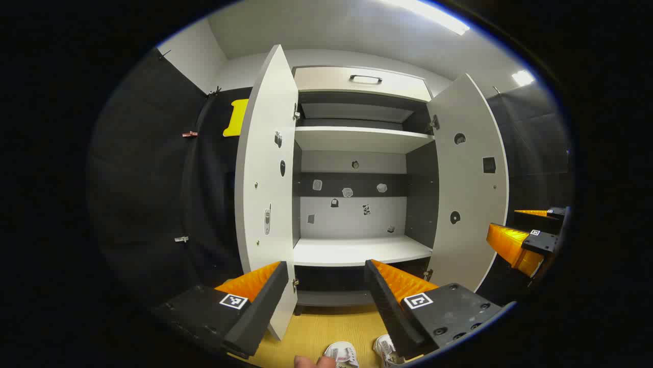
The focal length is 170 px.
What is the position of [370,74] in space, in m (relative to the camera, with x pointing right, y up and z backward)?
(0.160, 0.451, -0.446)

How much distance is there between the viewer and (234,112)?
2.840 ft

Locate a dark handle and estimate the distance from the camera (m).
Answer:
[365,75], 0.438 m

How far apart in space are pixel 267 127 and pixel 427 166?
0.554 metres

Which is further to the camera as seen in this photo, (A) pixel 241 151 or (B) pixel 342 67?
(B) pixel 342 67

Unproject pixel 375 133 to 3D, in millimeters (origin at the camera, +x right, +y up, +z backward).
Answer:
(162, 192, -490)

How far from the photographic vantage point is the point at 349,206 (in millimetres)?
704

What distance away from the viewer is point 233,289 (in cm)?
8.2

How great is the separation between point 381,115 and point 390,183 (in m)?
0.357

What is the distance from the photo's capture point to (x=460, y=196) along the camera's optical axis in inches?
13.21

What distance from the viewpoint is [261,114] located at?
0.237 m

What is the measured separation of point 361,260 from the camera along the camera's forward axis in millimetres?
442

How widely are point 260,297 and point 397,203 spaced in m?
0.727

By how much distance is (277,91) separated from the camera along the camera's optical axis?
28.7 cm

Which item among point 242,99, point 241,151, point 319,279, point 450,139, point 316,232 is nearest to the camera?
point 241,151

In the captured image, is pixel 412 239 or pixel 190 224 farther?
pixel 190 224

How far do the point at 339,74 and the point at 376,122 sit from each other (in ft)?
1.116

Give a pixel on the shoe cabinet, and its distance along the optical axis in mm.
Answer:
[352, 250], 529 mm

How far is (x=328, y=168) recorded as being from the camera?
710 mm
